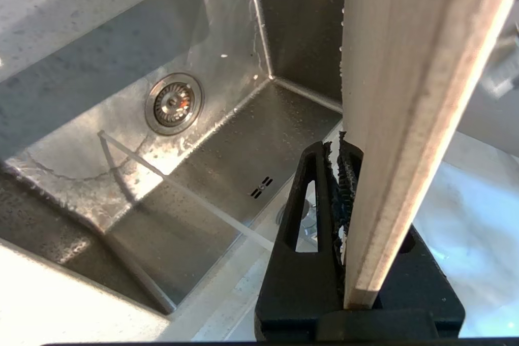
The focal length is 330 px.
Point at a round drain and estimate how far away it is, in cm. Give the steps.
Pixel: (174, 102)
Edges: (160, 133), (187, 74)
Apparent size = √((187 - 160)² + (133 - 74)²) = 65 px
Actual size ≈ 11.4 cm
Distance = focal length × actual size / apparent size = 330 × 11.4 / 65 = 57.9 cm
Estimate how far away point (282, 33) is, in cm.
64.4
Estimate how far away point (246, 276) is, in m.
0.594
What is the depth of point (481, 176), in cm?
70.6
